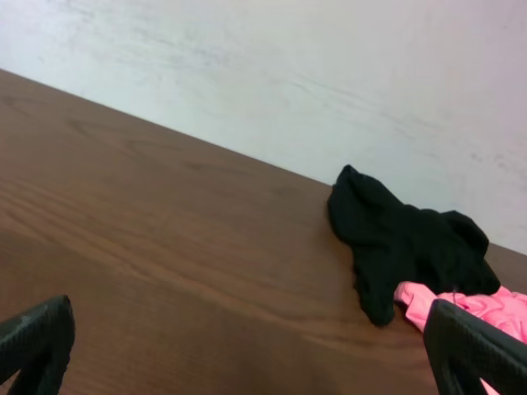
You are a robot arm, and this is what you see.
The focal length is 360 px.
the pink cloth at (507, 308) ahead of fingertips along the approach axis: 0.24 m
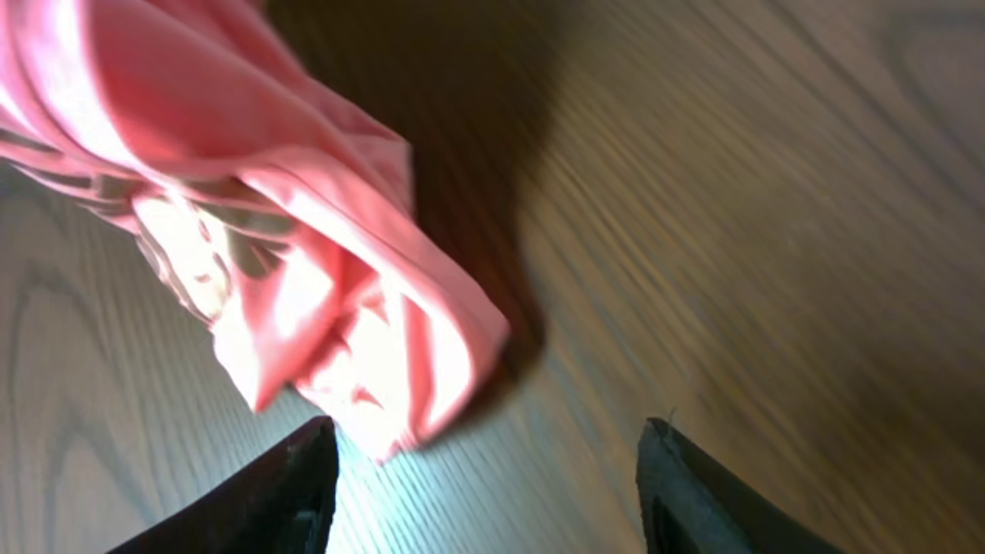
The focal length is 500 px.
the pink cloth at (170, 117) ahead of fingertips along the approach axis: 0.09 m
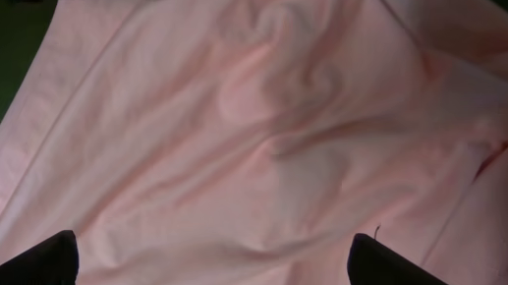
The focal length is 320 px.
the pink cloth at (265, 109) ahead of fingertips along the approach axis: 0.16 m
